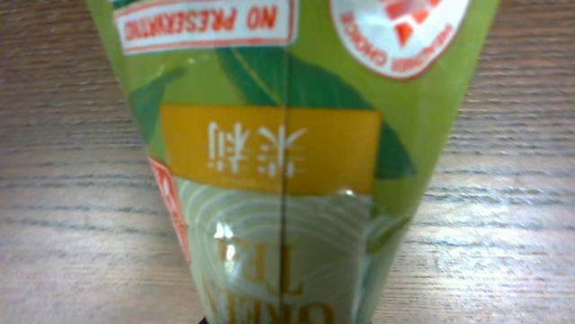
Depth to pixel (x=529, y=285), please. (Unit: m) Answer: 0.114
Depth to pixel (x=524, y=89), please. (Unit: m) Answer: 0.088
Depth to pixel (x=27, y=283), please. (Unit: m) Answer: 0.136
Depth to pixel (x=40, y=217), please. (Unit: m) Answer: 0.121
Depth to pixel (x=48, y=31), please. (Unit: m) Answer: 0.093
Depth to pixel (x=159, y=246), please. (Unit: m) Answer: 0.121
